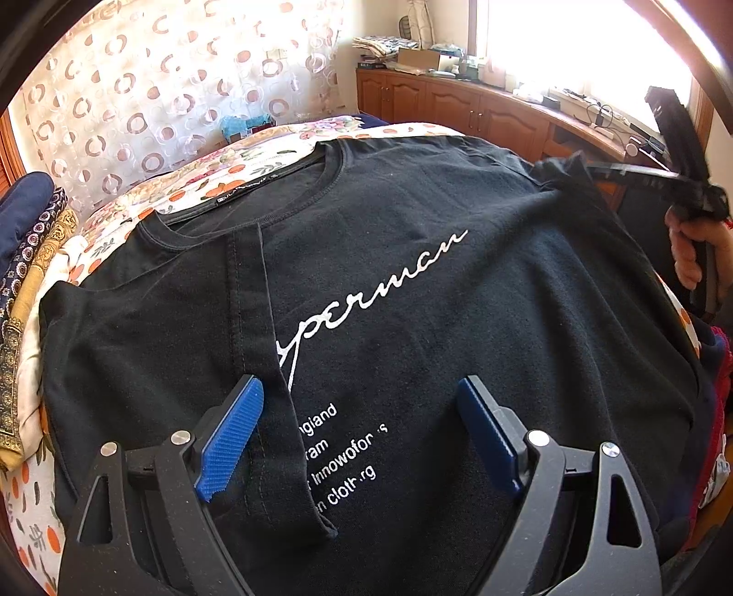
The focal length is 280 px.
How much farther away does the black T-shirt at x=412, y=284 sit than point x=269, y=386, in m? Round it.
0.03 m

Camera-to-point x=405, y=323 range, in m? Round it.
0.13 m

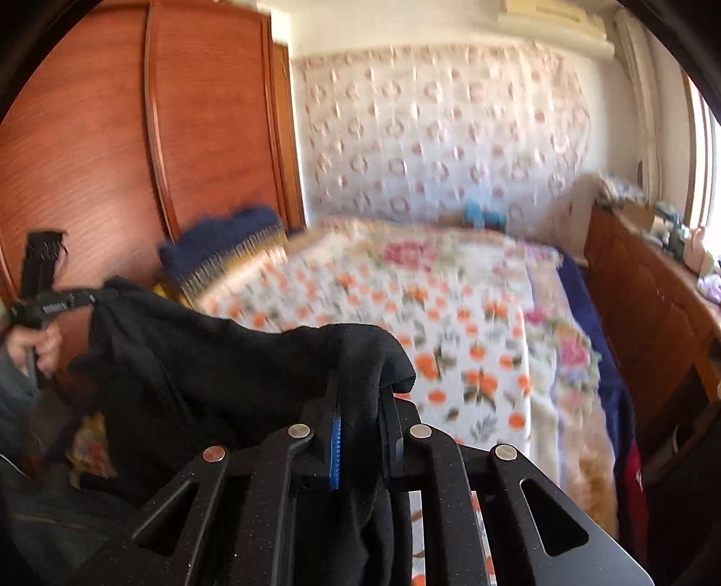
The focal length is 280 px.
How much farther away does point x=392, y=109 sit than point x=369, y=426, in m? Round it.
1.55 m

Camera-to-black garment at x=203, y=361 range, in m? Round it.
0.19 m

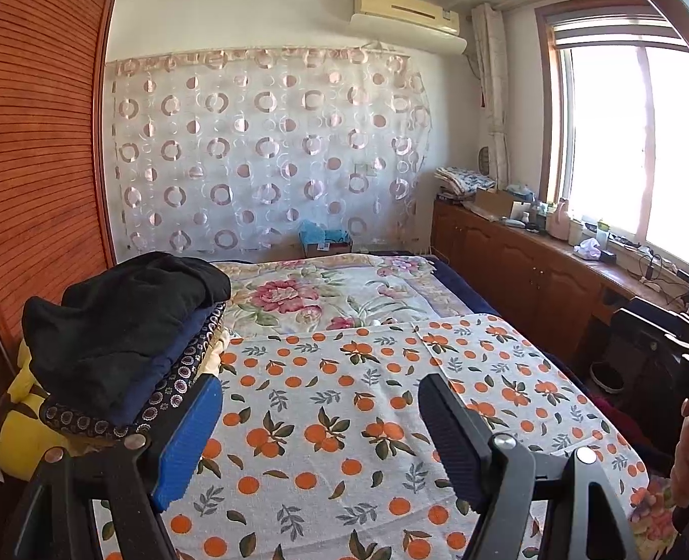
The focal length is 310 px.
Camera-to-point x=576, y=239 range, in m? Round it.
1.27 m

